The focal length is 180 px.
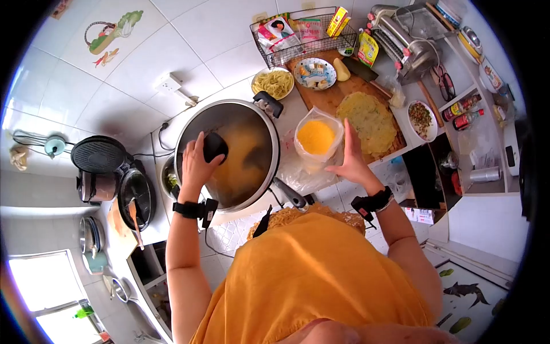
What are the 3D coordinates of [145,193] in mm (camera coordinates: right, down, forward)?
(-620, 87, 758)

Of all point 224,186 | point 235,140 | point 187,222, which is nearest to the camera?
point 187,222

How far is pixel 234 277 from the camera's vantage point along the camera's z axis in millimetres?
250

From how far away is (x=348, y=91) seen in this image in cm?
61.6

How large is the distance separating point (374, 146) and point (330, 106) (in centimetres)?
24.4

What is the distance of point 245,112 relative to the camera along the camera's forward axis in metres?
0.673

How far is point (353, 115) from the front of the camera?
0.598 metres

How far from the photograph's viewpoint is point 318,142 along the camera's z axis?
0.503 m

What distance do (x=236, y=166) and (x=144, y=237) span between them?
2.468ft

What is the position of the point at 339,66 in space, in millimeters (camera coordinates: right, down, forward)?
(313, -464, 589)

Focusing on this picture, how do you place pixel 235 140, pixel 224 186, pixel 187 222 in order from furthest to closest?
1. pixel 235 140
2. pixel 224 186
3. pixel 187 222

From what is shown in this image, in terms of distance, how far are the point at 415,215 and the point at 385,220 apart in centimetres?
115.2

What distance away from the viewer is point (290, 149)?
22.70 inches

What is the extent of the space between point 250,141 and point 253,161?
3.03 inches

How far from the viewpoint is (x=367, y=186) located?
0.358 meters

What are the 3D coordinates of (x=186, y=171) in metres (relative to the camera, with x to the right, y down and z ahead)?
(-0.181, -0.011, 0.377)

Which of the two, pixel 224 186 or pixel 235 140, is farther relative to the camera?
pixel 235 140

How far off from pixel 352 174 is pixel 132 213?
1.001 meters

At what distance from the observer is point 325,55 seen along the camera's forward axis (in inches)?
25.50

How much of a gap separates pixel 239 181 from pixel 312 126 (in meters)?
0.284

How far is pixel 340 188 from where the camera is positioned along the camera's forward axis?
51.11 inches

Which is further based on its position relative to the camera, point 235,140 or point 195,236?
point 235,140
